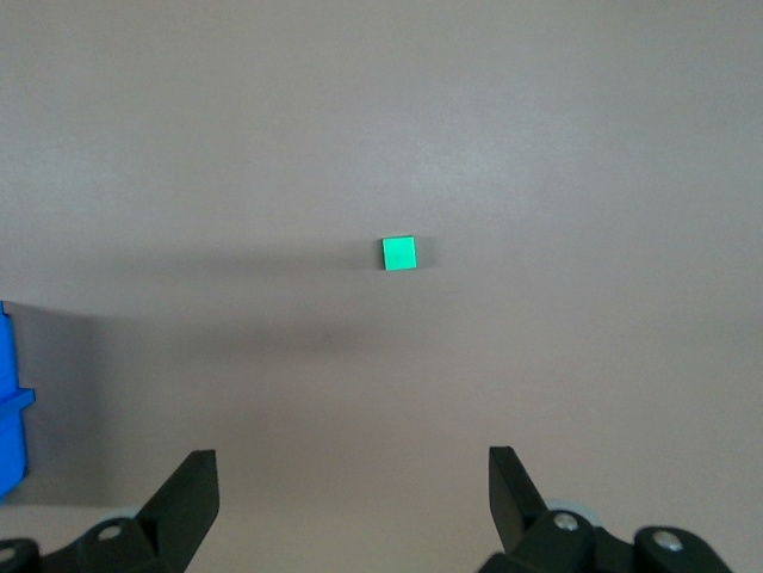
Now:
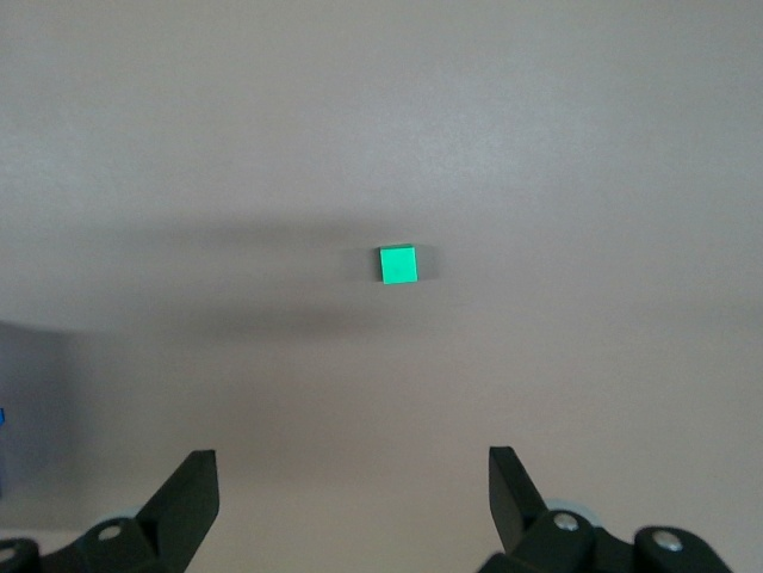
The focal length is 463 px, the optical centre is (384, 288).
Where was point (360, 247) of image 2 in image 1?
[365, 238]
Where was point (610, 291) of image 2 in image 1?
[593, 279]
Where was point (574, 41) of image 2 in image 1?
[554, 54]
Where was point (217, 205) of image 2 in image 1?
[236, 201]
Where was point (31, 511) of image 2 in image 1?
[55, 488]
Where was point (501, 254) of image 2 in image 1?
[492, 245]
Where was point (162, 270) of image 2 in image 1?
[184, 259]
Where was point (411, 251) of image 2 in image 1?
[411, 240]
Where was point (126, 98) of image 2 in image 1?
[157, 105]
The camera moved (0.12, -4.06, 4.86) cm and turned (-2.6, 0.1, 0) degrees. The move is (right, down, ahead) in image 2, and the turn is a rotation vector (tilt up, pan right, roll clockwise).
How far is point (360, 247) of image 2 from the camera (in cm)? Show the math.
In image 1: (365, 238)
Lens distortion: small
Without the rotation = (365, 238) rotated by (2.6, -0.1, 0) degrees = (364, 217)
Shift in y = 217 − 247 = -30 px
Pixels from centre = 217 − 288 = -71 px
Depth = (focal length × move down − pixels from centre × move ahead) ÷ shift = (463 × (-4.06) − (-71) × 4.86) ÷ (-30) = (-1879.78 − (-345.06)) ÷ (-30) = -1534.72 ÷ (-30) = 51.2 cm
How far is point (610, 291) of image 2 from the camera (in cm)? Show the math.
In image 1: (593, 279)
Lens distortion: small
Without the rotation = (593, 279) rotated by (2.6, -0.1, 0) degrees = (592, 258)
Shift in y = 258 − 291 = -33 px
Pixels from centre = 258 − 288 = -30 px
Depth = (focal length × move down − pixels from centre × move ahead) ÷ shift = (463 × (-4.06) − (-30) × 4.86) ÷ (-33) = (-1879.78 − (-145.8)) ÷ (-33) = -1733.98 ÷ (-33) = 52.5 cm
